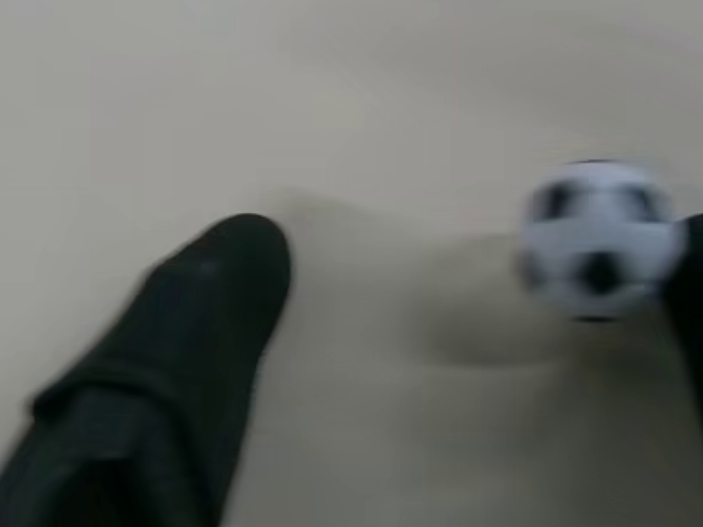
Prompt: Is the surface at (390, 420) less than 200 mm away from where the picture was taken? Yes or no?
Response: Yes

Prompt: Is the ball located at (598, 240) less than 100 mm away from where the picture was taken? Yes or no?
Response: Yes

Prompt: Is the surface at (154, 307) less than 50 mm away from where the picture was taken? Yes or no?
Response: No

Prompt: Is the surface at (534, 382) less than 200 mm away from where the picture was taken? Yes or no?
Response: Yes

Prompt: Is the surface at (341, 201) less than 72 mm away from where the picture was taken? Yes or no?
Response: No

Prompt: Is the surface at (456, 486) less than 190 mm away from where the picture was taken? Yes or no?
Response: Yes

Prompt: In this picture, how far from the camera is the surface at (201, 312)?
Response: 74 mm

